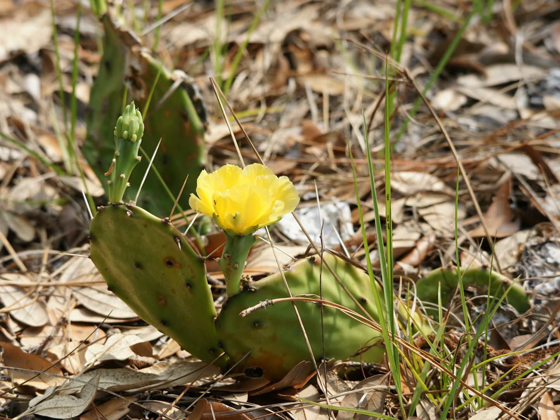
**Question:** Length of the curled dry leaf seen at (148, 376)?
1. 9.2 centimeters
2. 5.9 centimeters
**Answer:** 1

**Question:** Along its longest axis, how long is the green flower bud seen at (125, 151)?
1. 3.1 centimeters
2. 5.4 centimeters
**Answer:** 2

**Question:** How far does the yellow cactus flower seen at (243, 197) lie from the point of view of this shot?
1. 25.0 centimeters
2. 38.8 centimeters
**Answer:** 2

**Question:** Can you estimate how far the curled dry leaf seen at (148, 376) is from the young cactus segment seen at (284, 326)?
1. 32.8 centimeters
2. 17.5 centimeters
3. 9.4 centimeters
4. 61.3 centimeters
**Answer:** 3

